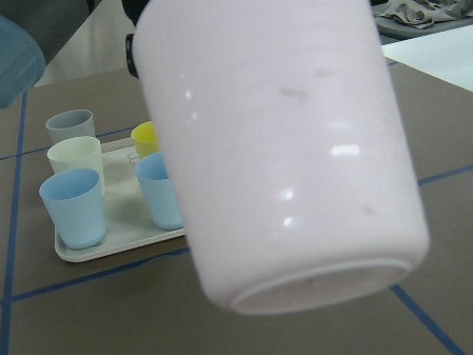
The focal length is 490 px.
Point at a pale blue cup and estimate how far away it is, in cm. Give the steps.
Position in the image: (71, 193)
Opposite edges: (67, 170), (81, 248)
Apparent span = √((81 - 67)² + (248 - 170)²) = 79 px
True span ≈ 10.2 cm
Depth = focal length × true span / apparent span = 490 × 10.2 / 79 = 63.3 cm
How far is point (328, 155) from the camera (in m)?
0.131
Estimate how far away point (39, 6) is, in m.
0.388
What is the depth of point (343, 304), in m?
0.485
